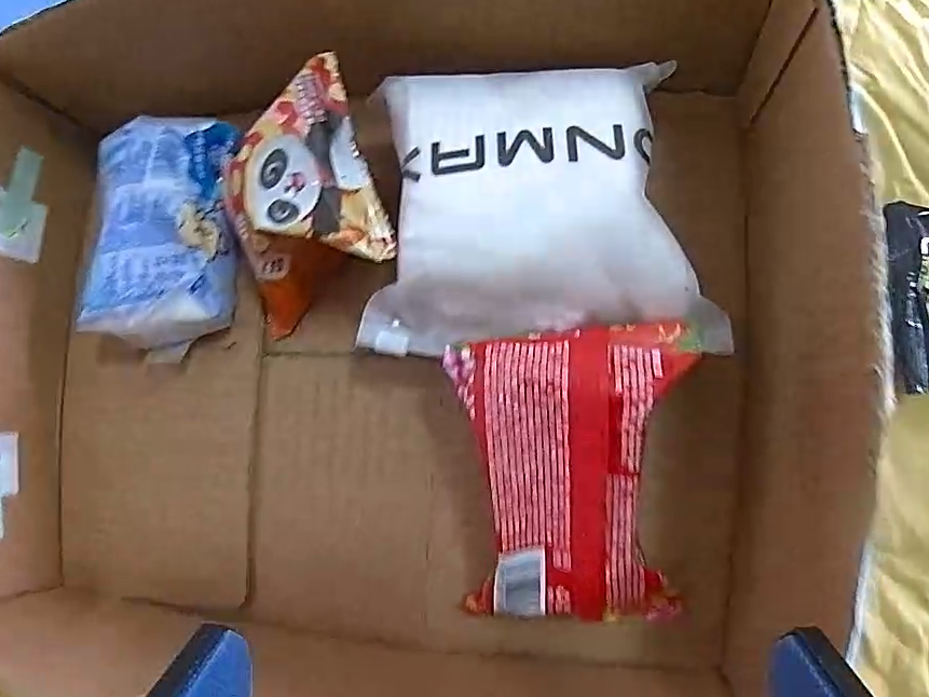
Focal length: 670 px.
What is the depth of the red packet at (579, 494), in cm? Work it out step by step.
Physical size ≈ 9.7 cm
Opposite edges: (570, 333), (586, 620)
Size in pixels = √((586 − 570)² + (620 − 333)²) = 287 px
Distance from the camera = focal length × physical size ÷ size in pixels = 670 × 9.7 ÷ 287 = 22.6 cm
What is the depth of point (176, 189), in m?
0.23
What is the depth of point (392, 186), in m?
0.23
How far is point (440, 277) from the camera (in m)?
0.21
